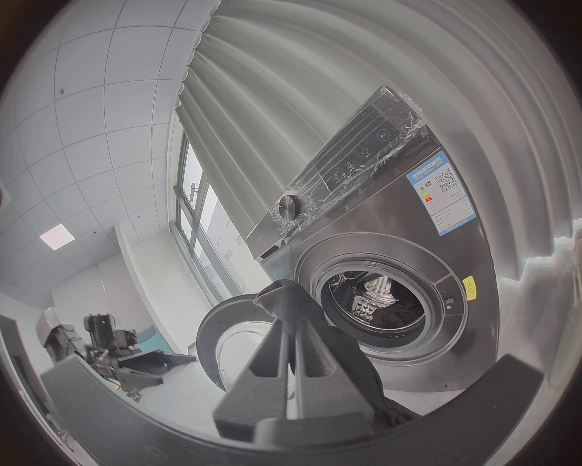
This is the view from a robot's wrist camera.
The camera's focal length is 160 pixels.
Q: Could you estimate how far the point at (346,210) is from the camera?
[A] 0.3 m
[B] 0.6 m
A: A
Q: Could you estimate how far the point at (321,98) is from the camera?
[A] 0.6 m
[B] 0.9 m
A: A
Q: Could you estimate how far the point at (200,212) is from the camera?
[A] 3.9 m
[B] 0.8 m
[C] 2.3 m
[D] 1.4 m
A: C
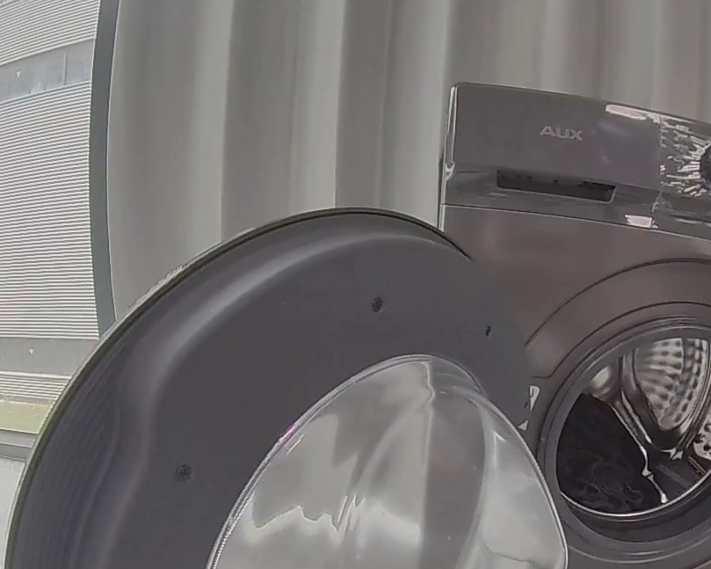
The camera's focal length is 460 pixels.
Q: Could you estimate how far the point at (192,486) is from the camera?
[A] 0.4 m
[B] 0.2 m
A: B
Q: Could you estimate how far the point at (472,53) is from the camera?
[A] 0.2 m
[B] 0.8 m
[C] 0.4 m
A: B
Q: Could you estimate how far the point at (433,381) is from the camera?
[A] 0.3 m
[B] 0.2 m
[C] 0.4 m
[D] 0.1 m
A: A
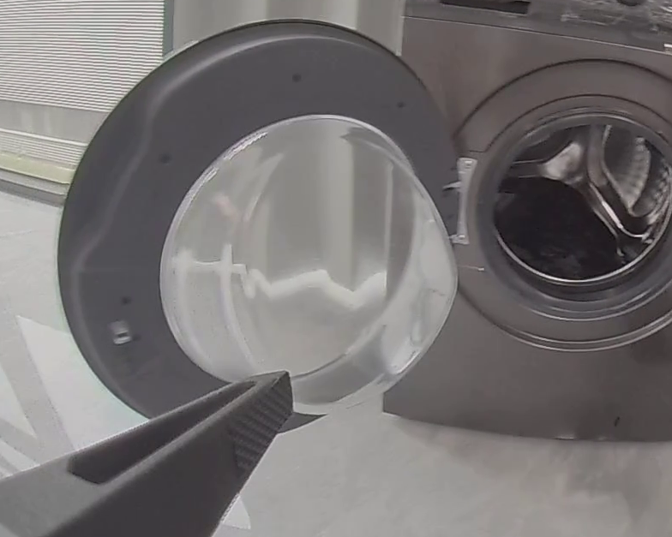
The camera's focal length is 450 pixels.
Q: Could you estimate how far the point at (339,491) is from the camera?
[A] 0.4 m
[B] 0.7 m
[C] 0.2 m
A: B
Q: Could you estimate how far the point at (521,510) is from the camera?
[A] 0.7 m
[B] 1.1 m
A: A
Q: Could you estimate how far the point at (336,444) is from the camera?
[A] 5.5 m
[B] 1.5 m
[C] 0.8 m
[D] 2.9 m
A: C
